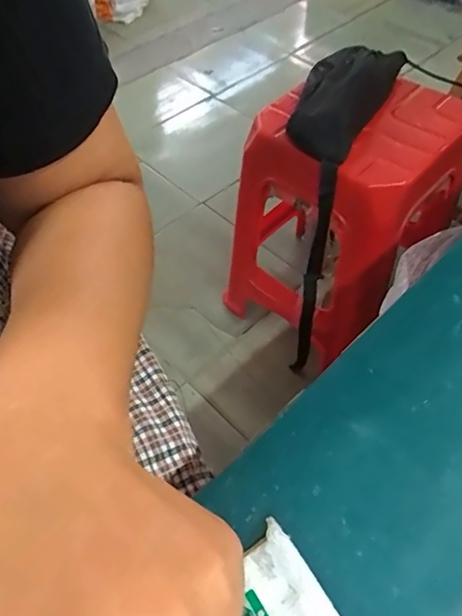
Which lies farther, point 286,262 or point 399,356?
point 286,262

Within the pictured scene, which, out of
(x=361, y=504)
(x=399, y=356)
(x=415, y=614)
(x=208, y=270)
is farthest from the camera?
(x=208, y=270)

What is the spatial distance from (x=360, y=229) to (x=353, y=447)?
57.7cm

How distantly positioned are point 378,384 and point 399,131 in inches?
24.50

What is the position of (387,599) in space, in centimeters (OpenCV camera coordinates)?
(5.9, 11.0, 17.9)

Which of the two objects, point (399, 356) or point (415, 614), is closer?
point (415, 614)

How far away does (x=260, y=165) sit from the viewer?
31.32 inches

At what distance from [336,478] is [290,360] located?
2.762 feet

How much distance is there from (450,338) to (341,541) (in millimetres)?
119

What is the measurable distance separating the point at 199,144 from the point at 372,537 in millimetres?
1639

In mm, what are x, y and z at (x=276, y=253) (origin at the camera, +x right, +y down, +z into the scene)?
(117, -141, 1217)

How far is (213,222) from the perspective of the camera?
4.285ft

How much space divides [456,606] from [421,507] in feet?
0.118

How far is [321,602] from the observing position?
0.168m

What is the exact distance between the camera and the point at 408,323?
0.254 meters

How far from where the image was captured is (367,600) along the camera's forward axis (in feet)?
0.585

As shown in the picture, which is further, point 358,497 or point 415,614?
point 358,497

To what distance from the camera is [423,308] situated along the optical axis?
0.263 m

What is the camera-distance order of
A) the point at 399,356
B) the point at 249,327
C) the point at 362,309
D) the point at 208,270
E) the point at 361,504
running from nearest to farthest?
the point at 361,504
the point at 399,356
the point at 362,309
the point at 249,327
the point at 208,270

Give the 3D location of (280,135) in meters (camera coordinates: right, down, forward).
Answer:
(0.075, -0.264, 0.728)

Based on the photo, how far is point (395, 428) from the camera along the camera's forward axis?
0.721 feet

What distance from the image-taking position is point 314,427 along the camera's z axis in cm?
22.0

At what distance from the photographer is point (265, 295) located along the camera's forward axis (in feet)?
3.241
